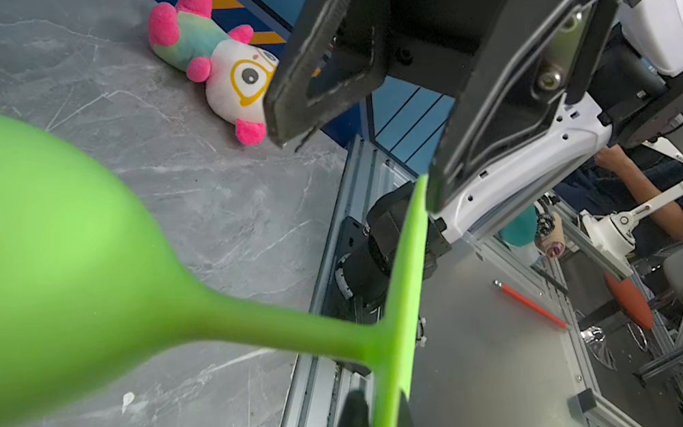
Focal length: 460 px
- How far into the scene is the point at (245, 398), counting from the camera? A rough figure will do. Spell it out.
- Four hundred eighteen millimetres.
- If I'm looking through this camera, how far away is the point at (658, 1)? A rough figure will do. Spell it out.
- Two hundred eighty-nine millimetres.
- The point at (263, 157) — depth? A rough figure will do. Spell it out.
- Six hundred eight millimetres.
